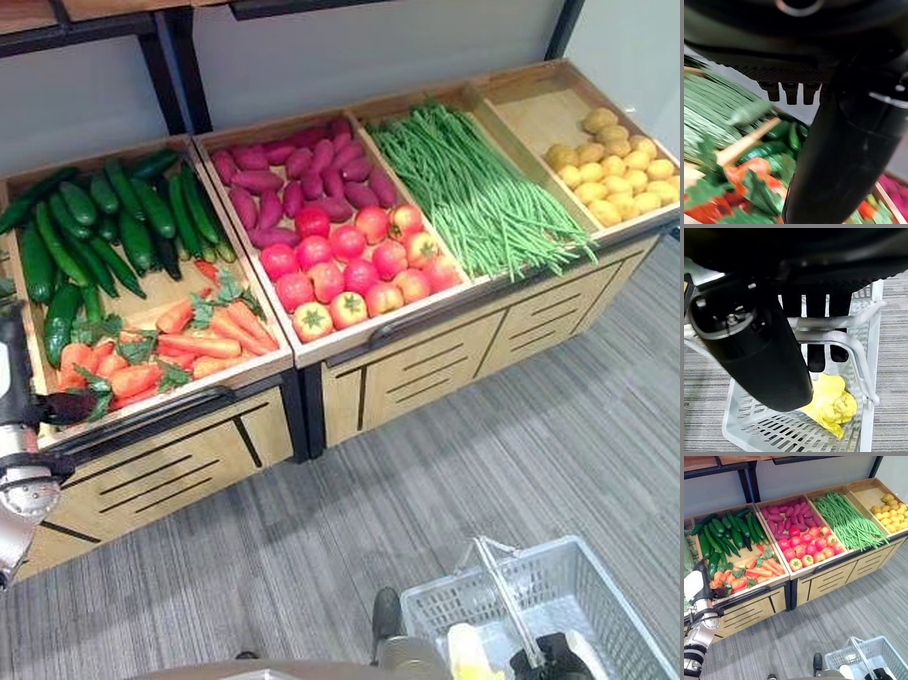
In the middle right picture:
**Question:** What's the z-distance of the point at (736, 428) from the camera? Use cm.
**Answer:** Roughly 29.2 cm from the viewpoint.

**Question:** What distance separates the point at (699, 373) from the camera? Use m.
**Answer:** Roughly 0.703 m.

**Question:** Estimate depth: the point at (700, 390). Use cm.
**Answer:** The depth is 66.8 cm.

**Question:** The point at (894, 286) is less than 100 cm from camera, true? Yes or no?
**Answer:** yes

